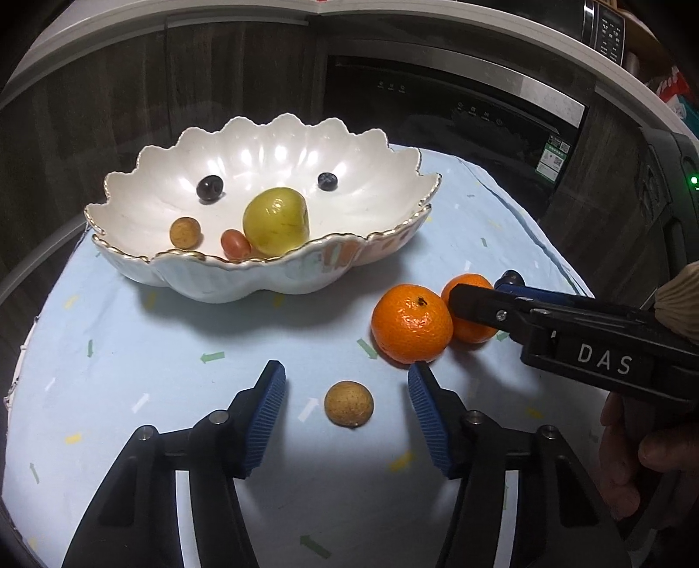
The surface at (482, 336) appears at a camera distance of 0.144m.
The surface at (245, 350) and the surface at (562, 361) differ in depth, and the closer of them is the surface at (562, 361).
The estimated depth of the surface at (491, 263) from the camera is 0.221m.
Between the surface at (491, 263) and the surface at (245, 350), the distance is 0.217m.
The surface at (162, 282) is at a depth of 0.125m.
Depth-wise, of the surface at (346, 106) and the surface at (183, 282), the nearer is the surface at (183, 282).
